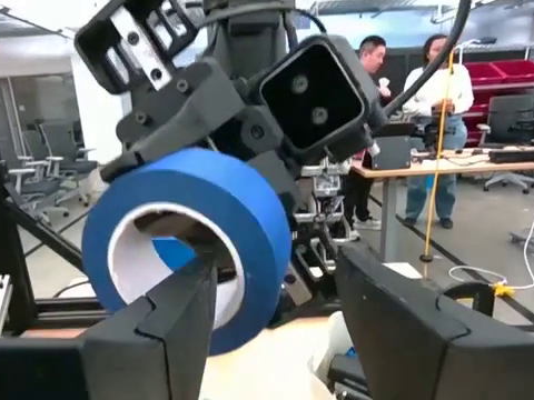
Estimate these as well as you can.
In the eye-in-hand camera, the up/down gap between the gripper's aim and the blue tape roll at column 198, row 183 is 2.9 cm up.
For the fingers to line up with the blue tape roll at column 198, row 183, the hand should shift 2.1 cm to the left.
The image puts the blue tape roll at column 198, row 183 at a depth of 9.0 cm.
